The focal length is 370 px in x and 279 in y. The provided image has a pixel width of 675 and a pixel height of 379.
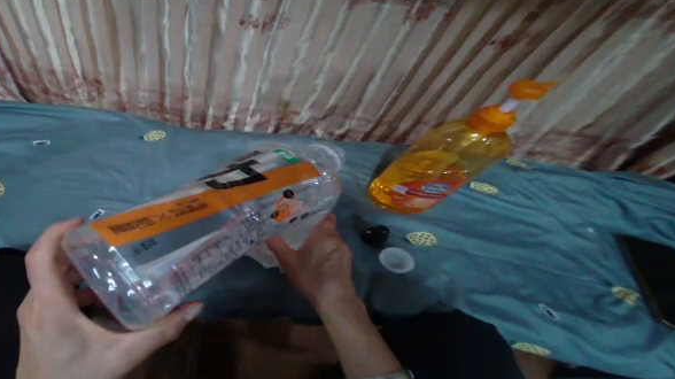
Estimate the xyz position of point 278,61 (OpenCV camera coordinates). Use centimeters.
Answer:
(-13.7, -41.1, 86.2)

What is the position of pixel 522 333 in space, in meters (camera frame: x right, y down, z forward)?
(0.193, 0.212, 0.540)

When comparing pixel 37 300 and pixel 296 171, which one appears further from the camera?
pixel 296 171

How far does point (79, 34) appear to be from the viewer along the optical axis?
737mm

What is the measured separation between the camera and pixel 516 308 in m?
0.556

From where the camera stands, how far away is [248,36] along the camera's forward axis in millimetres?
772

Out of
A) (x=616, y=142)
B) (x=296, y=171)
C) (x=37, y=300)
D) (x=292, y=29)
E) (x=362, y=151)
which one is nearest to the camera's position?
(x=37, y=300)

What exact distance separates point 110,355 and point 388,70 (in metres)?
0.925

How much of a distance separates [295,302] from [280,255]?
99mm

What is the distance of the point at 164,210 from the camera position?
20.4 centimetres

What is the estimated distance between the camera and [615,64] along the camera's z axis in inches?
43.43

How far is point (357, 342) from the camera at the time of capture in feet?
1.177

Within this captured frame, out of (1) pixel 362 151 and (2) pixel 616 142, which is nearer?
(1) pixel 362 151

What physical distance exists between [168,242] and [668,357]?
0.629 m

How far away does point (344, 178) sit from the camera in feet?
2.056

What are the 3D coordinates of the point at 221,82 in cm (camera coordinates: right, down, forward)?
(-28.7, -36.6, 88.0)

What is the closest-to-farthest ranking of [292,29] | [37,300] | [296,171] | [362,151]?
[37,300] → [296,171] → [362,151] → [292,29]

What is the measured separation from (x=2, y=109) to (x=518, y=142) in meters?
1.311

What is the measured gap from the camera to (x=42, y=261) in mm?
174

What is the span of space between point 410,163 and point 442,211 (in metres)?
0.147

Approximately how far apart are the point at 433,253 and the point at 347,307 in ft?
0.733

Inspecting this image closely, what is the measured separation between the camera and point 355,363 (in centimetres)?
35.7

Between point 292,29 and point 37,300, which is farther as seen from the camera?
point 292,29
